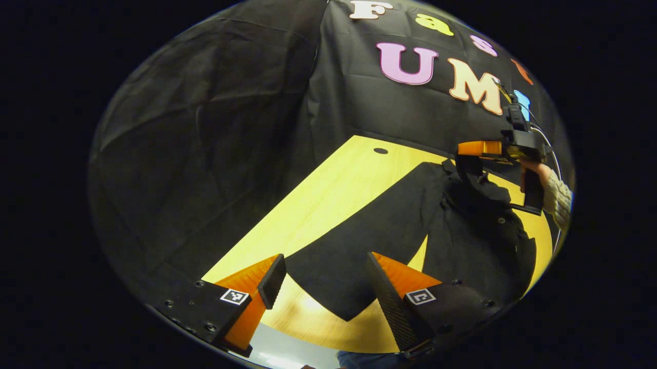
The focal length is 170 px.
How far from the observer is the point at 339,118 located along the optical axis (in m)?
0.844

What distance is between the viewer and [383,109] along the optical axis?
0.708 metres

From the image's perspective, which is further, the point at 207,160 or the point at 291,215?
the point at 207,160

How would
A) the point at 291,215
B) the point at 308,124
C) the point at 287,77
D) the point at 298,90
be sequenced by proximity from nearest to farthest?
1. the point at 291,215
2. the point at 287,77
3. the point at 298,90
4. the point at 308,124

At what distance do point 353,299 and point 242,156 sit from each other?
535mm

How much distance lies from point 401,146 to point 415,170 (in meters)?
0.229

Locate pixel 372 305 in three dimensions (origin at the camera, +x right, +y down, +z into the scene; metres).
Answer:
(0.049, 0.149, 0.127)

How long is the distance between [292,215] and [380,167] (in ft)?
0.894

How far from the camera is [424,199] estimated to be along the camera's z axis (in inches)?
11.37

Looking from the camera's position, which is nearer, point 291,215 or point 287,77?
point 291,215

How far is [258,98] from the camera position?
17.90 inches

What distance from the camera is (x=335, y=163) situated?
0.411m

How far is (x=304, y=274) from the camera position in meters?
0.162

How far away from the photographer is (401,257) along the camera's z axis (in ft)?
0.610

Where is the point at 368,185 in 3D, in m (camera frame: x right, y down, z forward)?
(0.083, -0.001, 0.330)

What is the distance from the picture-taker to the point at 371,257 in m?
0.122

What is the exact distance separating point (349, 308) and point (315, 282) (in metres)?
0.053
